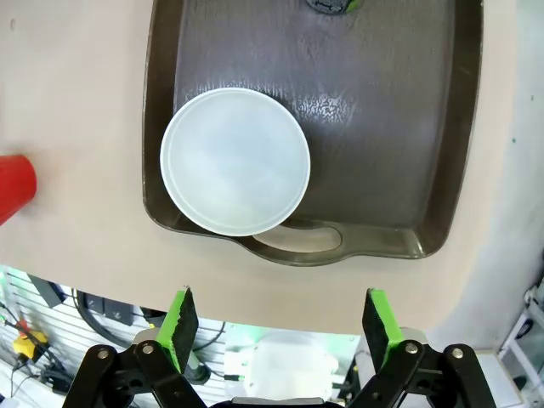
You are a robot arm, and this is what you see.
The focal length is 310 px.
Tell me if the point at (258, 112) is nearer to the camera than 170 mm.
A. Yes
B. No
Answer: B
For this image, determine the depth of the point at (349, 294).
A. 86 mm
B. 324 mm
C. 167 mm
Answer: B
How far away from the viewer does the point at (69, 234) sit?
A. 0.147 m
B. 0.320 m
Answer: B
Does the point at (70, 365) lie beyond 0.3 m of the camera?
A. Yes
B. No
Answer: A
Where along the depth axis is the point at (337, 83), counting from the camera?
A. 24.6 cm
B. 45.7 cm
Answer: A
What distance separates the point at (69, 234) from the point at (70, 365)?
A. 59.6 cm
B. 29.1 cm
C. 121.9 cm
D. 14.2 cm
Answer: A
